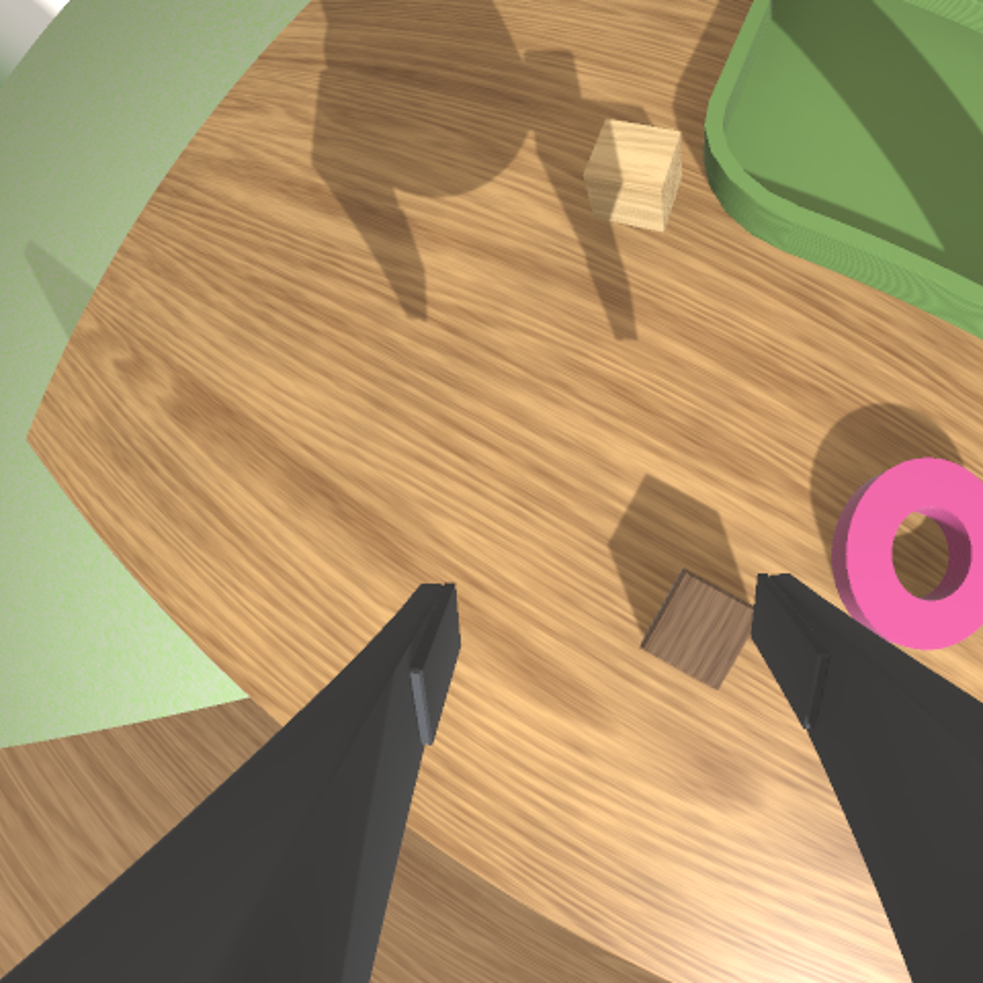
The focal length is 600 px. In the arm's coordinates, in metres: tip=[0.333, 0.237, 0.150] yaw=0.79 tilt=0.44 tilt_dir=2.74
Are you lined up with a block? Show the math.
Block: at (699, 629)
Spot straight below the gripper: (631, 597)
Offset right in the image ≈ 0.023 m
Offset up in the image ≈ -0.010 m
Image right, in the arm's axes = (cos(yaw), sin(yaw)) = (cos(0.79), sin(0.79)) = (0.704, 0.710)
Image up, in the arm's axes = (-sin(yaw), cos(yaw)) = (-0.710, 0.704)
Move = offset right × image right + offset up × image up = 0.023 × (0.704, 0.710) + (-0.010) × (-0.710, 0.704) = (0.023, 0.009) m
Goal = tip + move = (0.333, 0.237) + (0.023, 0.009) = (0.356, 0.246) m
Length of the move = √(0.023² + 0.009²) = 0.025 m
Lined up (within 0.02 m)? 0.025 ≥ 0.02, so no
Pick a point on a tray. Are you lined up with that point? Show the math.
Tray: at (953, 175)
Spot straight below the gripper: (631, 597)
Offset right in the image ≈ 0.161 m
Offset up in the image ≈ 0.174 m
Image right, in the arm's axes = (cos(yaw), sin(yaw)) = (cos(0.79), sin(0.79)) = (0.704, 0.710)
Image up, in the arm's axes = (-sin(yaw), cos(yaw)) = (-0.710, 0.704)
Move = offset right × image right + offset up × image up = 0.161 × (0.704, 0.710) + 0.174 × (-0.710, 0.704) = (-0.010, 0.237) m
Goal = tip + move = (0.333, 0.237) + (-0.010, 0.237) = (0.323, 0.474) m
Length of the move = √((-0.010)² + 0.237²) = 0.237 m
Lined up (within 0.02 m)? 0.237 ≥ 0.02, so no
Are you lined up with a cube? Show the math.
Cube: at (633, 175)
Spot straight below the gripper: (631, 597)
Offset right in the image ≈ 0.012 m
Offset up in the image ≈ 0.153 m
Image right, in the arm's axes = (cos(yaw), sin(yaw)) = (cos(0.79), sin(0.79)) = (0.704, 0.710)
Image up, in the arm's axes = (-sin(yaw), cos(yaw)) = (-0.710, 0.704)
Move = offset right × image right + offset up × image up = 0.012 × (0.704, 0.710) + 0.153 × (-0.710, 0.704) = (-0.100, 0.116) m
Goal = tip + move = (0.333, 0.237) + (-0.100, 0.116) = (0.233, 0.353) m
Length of the move = √((-0.100)² + 0.116²) = 0.153 m
Lined up (within 0.02 m)? 0.153 ≥ 0.02, so no
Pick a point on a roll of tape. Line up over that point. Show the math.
Roll of tape: at (965, 541)
Spot straight below the gripper: (631, 597)
Offset right in the image ≈ 0.122 m
Offset up in the image ≈ 0.012 m
Image right, in the arm's axes = (cos(yaw), sin(yaw)) = (cos(0.79), sin(0.79)) = (0.704, 0.710)
Image up, in the arm's axes = (-sin(yaw), cos(yaw)) = (-0.710, 0.704)
Move = offset right × image right + offset up × image up = 0.122 × (0.704, 0.710) + 0.012 × (-0.710, 0.704) = (0.077, 0.095) m
Goal = tip + move = (0.333, 0.237) + (0.077, 0.095) = (0.410, 0.332) m
Length of the move = √(0.077² + 0.095²) = 0.122 m
Lined up already (within 0.02 m)? 0.122 ≥ 0.02, so no
